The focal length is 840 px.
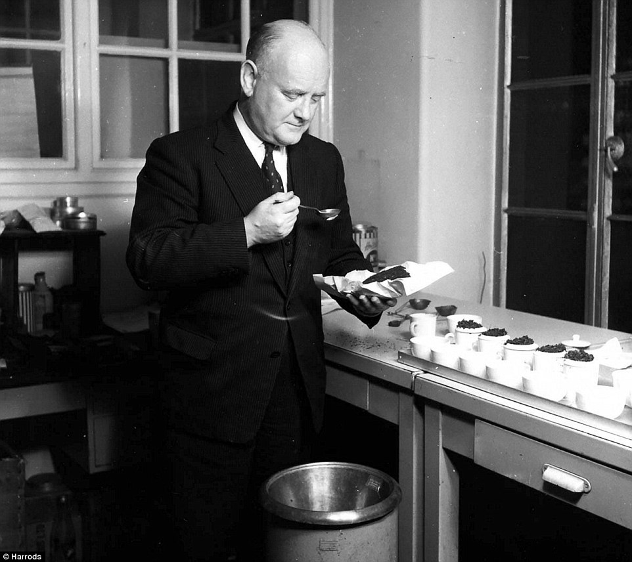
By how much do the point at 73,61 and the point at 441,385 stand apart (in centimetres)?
229

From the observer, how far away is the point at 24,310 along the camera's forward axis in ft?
11.3

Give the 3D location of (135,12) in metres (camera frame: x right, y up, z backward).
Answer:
(-0.79, 1.18, -3.72)

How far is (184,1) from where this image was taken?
152 inches

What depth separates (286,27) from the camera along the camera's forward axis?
2270 millimetres

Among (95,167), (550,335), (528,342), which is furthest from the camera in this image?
(95,167)

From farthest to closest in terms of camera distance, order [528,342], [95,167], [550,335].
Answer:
[95,167]
[550,335]
[528,342]

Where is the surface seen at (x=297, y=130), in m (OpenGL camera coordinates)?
(-0.05, 0.41, -2.33)

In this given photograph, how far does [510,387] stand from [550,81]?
2094 mm

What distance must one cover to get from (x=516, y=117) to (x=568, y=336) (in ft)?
5.15

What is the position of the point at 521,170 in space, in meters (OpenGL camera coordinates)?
(0.95, 0.51, -3.90)

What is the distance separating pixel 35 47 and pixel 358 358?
203 cm

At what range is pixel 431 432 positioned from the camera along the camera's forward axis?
229 centimetres

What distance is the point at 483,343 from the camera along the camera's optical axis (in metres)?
2.28

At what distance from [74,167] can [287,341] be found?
68.6 inches

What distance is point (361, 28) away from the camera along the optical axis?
3990 mm

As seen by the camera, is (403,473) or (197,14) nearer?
(403,473)

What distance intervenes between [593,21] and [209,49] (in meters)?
1.69

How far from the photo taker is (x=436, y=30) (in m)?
3.73

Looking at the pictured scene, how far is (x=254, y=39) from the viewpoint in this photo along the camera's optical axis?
91.1 inches

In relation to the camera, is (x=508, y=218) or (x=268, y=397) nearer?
(x=268, y=397)

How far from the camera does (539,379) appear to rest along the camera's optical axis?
1938mm

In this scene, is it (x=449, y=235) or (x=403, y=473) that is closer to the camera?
(x=403, y=473)
